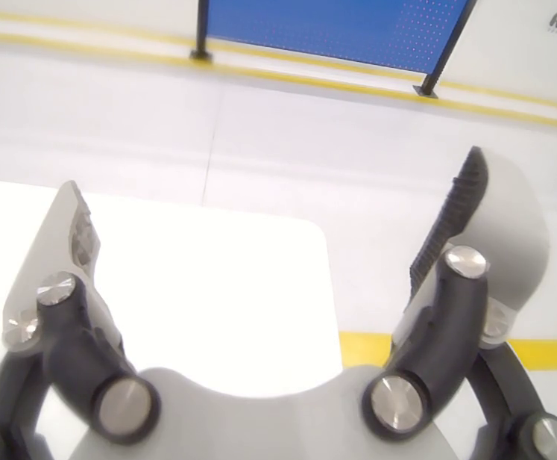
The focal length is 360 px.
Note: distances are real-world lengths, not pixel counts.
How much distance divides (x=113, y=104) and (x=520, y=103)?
249.2 cm

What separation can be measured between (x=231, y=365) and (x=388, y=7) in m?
2.055

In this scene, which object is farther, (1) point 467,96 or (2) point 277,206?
(1) point 467,96

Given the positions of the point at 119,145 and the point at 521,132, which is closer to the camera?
the point at 119,145

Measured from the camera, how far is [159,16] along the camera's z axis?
5.928 feet

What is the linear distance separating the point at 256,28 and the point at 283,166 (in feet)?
3.105

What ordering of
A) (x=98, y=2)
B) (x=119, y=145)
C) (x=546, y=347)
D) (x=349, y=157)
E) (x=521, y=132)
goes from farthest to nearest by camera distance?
(x=521, y=132) > (x=98, y=2) > (x=349, y=157) > (x=119, y=145) > (x=546, y=347)

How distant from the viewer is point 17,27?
1.780m

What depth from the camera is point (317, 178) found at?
1471 mm

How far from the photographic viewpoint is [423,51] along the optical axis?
1988mm

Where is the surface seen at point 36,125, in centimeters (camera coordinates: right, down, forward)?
(-100.9, -42.4, 139.8)

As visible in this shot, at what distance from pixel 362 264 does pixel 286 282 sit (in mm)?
873

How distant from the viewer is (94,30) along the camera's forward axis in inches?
72.94

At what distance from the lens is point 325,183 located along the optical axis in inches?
57.57

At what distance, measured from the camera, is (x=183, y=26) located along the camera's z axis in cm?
185.3

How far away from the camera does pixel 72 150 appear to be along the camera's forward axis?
1.352 metres

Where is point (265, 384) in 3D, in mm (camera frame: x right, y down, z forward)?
(-13, 144, 363)

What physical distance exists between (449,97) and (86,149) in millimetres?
2049

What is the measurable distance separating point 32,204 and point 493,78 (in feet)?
8.441

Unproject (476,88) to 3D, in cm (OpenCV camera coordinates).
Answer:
(129.1, -90.5, 220.6)

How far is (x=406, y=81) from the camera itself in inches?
84.51

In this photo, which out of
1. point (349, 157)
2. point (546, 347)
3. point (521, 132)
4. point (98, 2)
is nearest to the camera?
point (546, 347)

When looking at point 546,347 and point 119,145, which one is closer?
point 546,347
